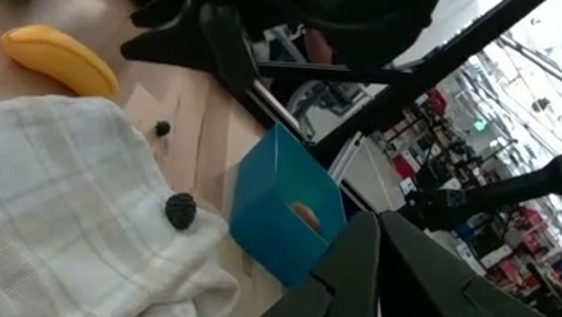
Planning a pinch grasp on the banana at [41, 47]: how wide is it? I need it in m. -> Close to 0.035 meters.
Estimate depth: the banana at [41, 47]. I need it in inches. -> Close to 14.7 inches.
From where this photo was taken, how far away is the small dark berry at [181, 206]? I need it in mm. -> About 368 millimeters from the camera.
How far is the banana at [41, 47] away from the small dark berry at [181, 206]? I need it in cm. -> Approximately 16.4 centimeters.
